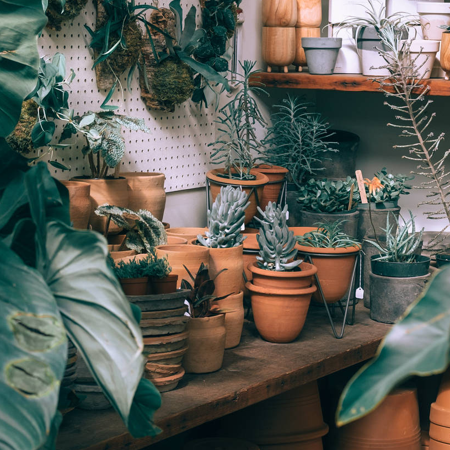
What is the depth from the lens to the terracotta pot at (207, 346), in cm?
206.1
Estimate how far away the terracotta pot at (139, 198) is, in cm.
235.7
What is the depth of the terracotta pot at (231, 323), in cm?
222.3
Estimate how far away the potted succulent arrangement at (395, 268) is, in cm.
248.6
